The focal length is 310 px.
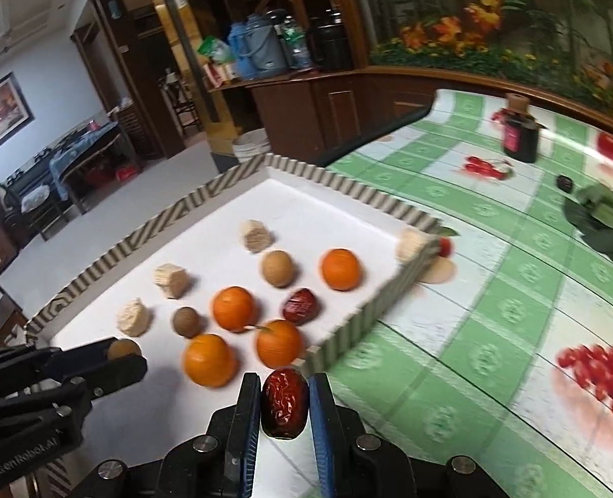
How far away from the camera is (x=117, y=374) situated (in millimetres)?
140

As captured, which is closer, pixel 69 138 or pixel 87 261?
pixel 87 261

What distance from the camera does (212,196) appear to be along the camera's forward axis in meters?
0.328

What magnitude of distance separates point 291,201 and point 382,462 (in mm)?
285

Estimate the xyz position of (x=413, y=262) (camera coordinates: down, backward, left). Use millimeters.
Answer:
(7, -204, -73)

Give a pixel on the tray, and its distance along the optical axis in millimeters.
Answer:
(195, 219), 324 millimeters

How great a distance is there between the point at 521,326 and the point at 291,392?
0.175 m

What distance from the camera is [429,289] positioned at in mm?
219

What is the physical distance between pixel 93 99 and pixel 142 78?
58.81 inches

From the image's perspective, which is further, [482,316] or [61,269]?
[61,269]

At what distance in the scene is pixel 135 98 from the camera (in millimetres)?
2897

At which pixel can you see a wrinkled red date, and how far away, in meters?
(285,403), 0.098 meters

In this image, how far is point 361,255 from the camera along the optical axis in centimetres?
25.3

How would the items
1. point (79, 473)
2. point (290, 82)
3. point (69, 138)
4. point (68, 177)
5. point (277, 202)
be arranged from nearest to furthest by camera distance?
1. point (79, 473)
2. point (277, 202)
3. point (290, 82)
4. point (68, 177)
5. point (69, 138)

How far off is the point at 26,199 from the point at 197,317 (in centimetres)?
392.3

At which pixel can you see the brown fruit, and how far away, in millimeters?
(123, 349), 159 millimeters

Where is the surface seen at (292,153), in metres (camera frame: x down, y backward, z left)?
(-0.528, -1.661, 0.068)

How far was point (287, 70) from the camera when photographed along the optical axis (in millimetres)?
1420

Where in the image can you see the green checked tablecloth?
[504,310]

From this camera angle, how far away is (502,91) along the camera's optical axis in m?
0.858

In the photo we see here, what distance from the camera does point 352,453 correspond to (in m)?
0.068
